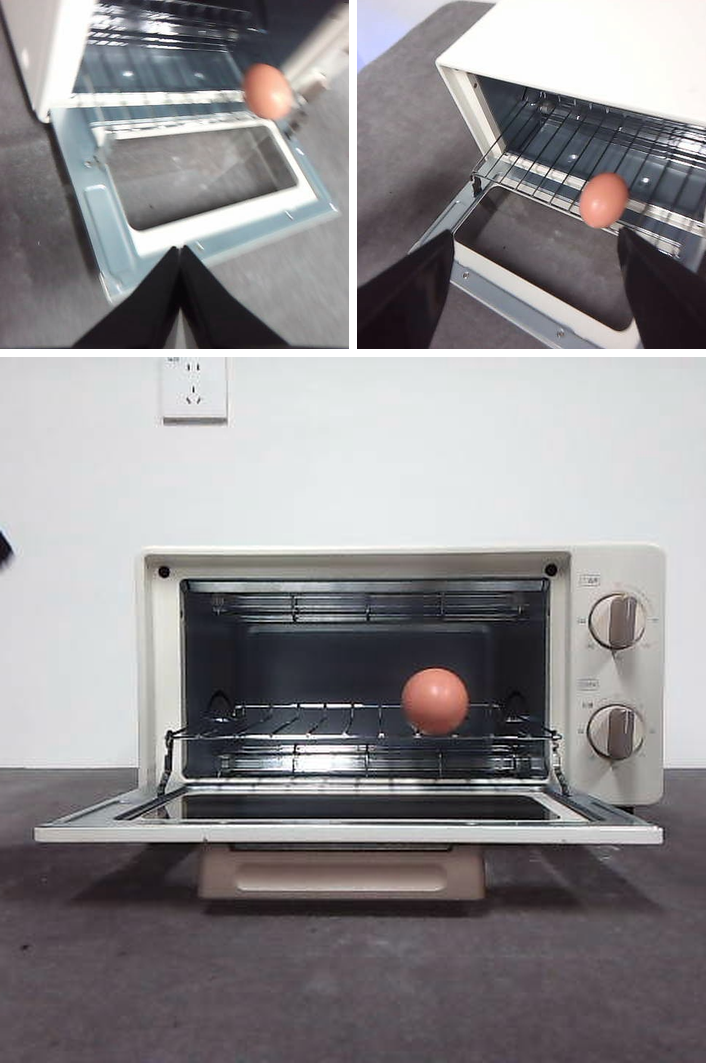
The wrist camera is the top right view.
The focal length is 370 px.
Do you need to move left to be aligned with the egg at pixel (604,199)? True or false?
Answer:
False.
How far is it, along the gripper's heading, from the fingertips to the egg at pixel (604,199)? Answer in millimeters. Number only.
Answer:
216
